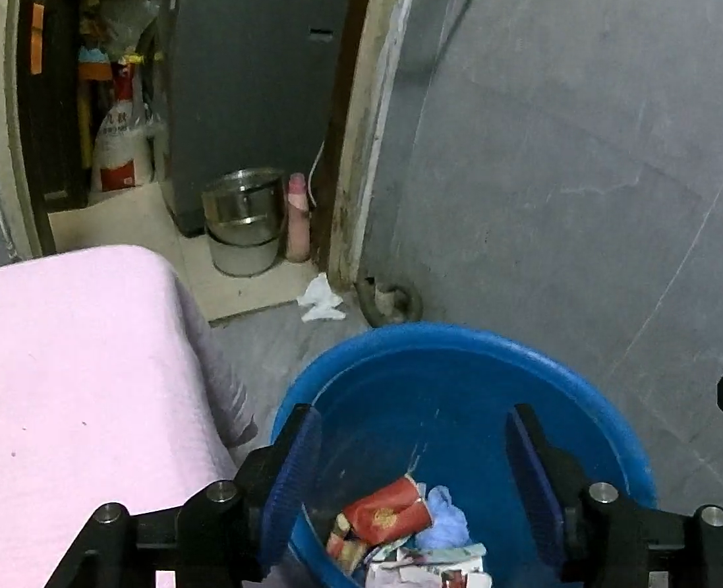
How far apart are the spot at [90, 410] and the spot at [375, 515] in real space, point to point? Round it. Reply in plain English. The distance of the spot at [90, 410] from the spot at [375, 515] is about 12 in.
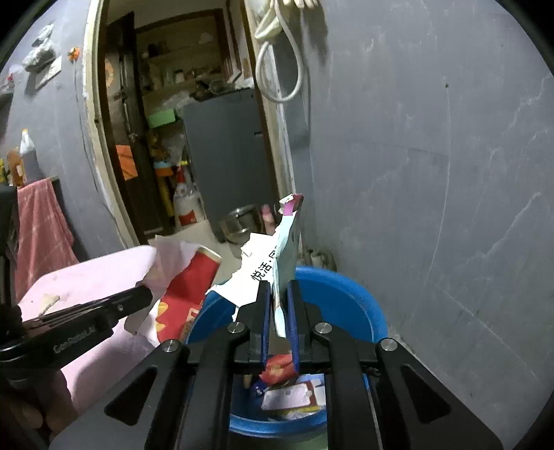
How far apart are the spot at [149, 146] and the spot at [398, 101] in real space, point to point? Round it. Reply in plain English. The distance of the spot at [149, 146] from the spot at [398, 101] is about 63 in.
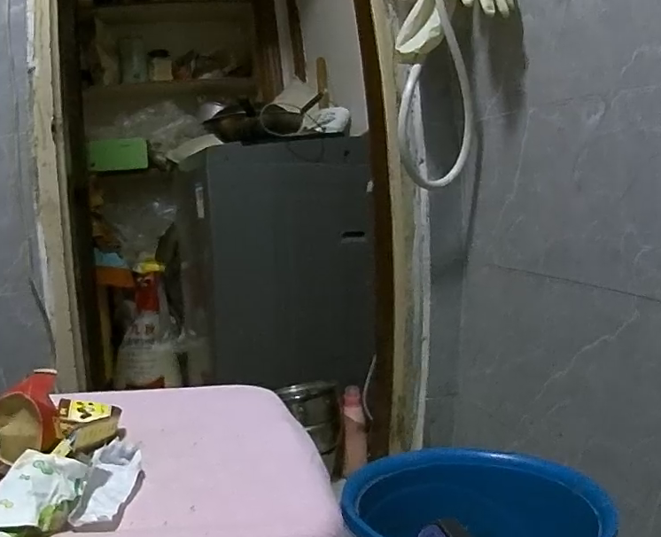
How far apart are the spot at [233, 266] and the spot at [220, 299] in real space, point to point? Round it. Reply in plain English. The distance of the spot at [233, 266] from the spot at [220, 299] is about 4 in.
